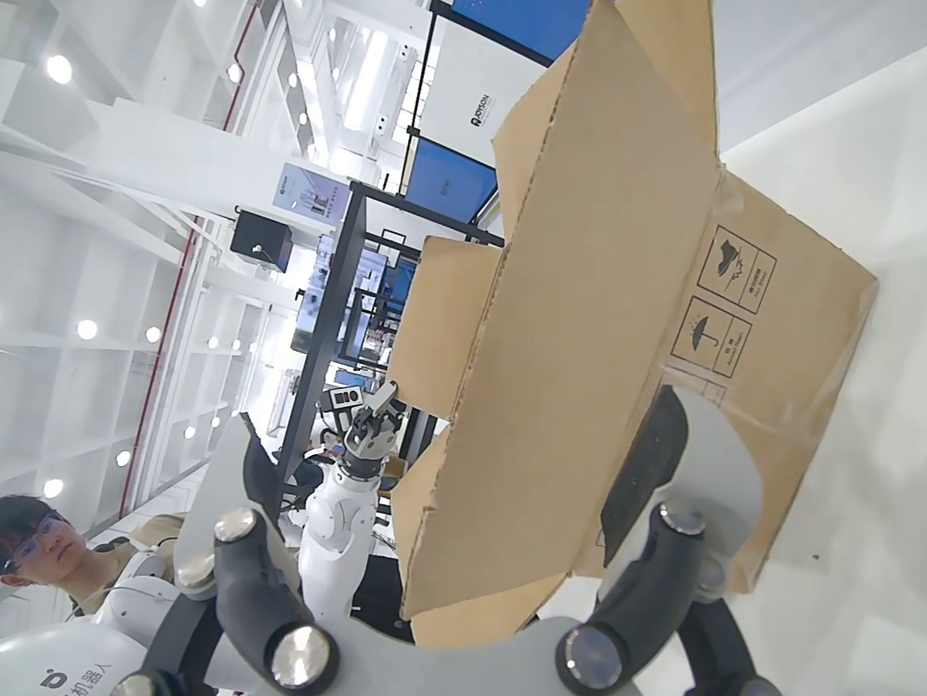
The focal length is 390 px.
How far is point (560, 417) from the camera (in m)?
0.18
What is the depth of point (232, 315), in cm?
586.1
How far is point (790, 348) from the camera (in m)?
0.23
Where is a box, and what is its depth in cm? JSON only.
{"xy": [642, 266], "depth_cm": 17.9}
